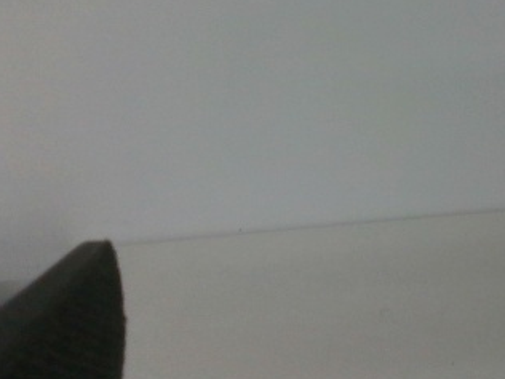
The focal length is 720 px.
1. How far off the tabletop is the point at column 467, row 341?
0.000 m
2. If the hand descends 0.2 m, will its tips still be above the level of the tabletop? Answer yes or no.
yes
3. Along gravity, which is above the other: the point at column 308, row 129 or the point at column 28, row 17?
the point at column 28, row 17
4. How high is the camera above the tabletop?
0.478 m
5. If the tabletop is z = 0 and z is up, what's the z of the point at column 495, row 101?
0.127 m
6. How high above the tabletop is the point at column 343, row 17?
0.225 m
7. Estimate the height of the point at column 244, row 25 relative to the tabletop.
0.226 m
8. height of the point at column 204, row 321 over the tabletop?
0.000 m
